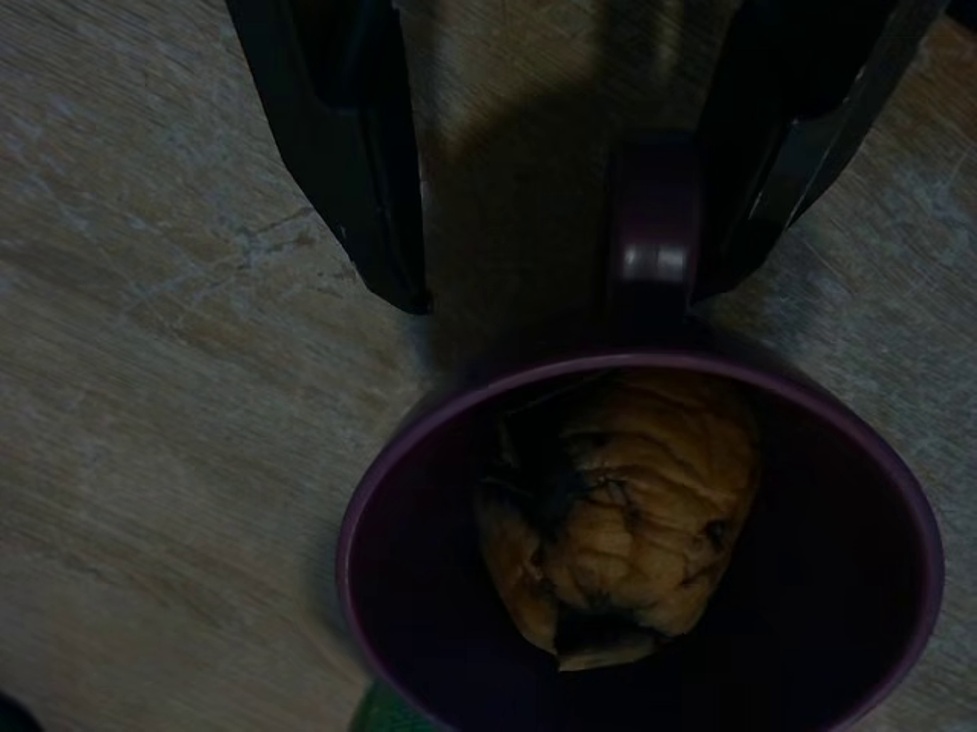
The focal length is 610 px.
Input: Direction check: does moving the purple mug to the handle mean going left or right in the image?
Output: right
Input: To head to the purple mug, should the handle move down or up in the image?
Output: down
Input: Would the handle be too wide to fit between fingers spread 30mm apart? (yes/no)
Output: no
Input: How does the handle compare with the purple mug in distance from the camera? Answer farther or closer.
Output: closer
